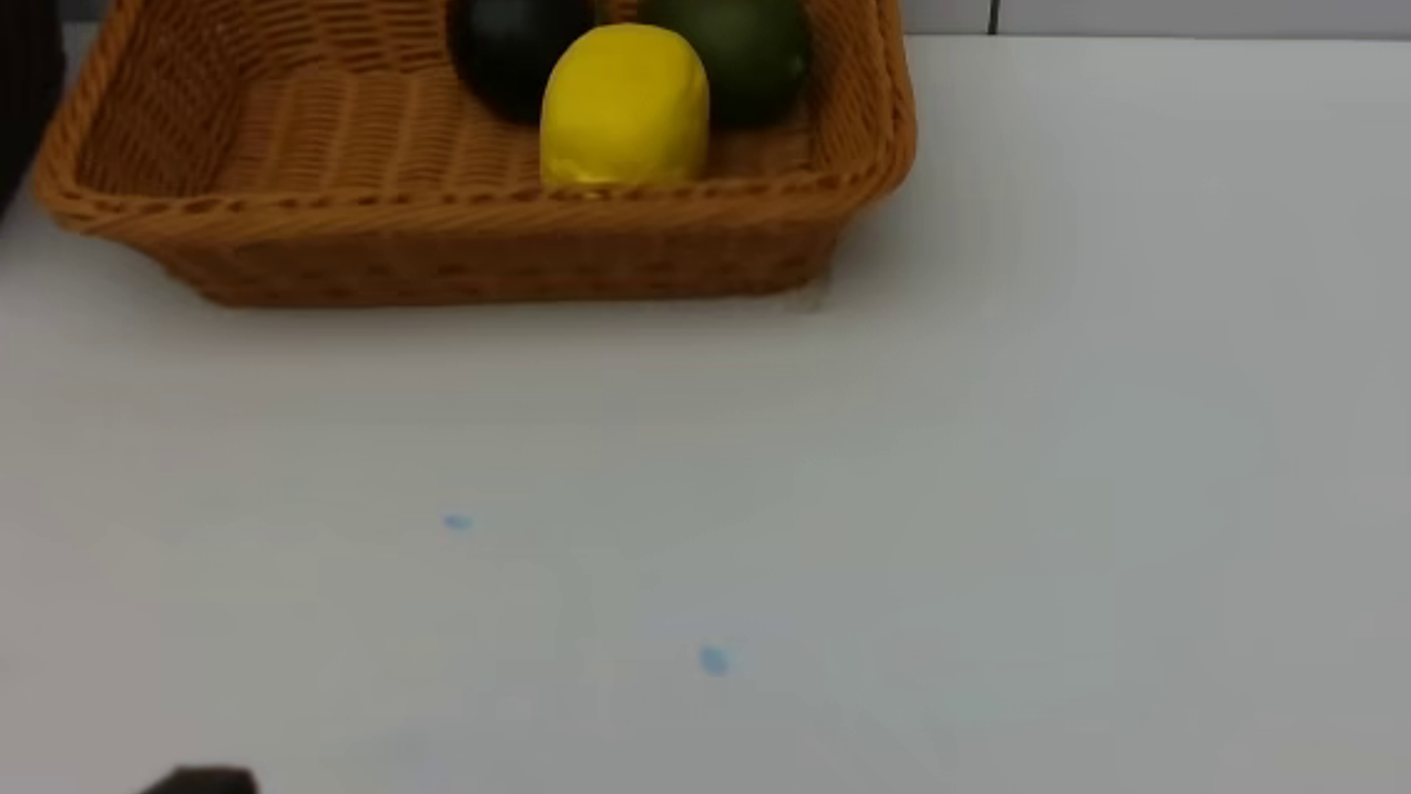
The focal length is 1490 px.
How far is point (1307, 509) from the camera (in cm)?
47.7
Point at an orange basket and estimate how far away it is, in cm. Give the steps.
Location: (476, 252)
Edge pixels: (59, 115), (915, 100)
Apparent span = sqrt((915 - 59)^2 + (115 - 100)^2) = 856 px
Actual span ≈ 29.1 cm
Depth = focal length * actual span / apparent span = 1490 * 29.1 / 856 = 50.7 cm
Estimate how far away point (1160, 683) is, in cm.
43.2
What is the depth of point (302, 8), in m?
0.623
